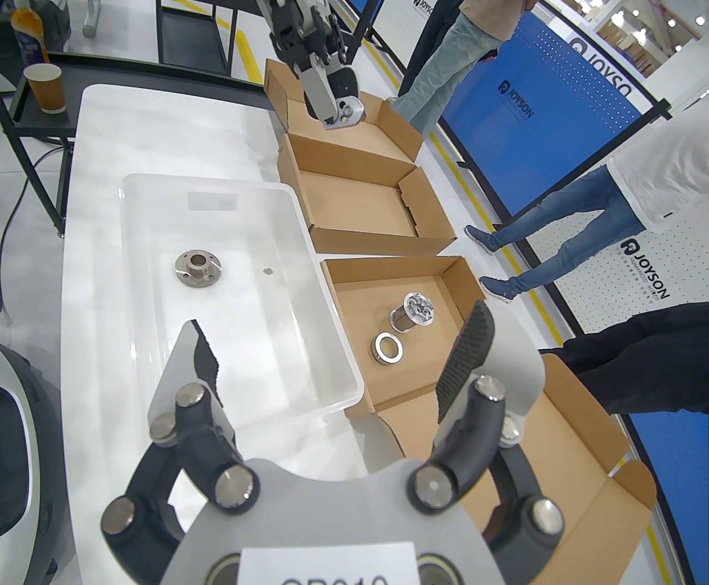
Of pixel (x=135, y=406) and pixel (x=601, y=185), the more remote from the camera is pixel (x=601, y=185).
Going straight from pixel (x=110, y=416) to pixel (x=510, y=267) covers 215.9 cm.
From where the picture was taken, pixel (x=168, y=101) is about 46.5 cm away.
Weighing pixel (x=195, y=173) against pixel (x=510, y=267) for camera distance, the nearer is pixel (x=195, y=173).
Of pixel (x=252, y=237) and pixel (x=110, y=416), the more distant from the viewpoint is pixel (x=252, y=237).
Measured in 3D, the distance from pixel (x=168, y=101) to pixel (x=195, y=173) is 19.7 cm.
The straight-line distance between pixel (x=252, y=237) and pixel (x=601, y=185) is 168.3 cm.
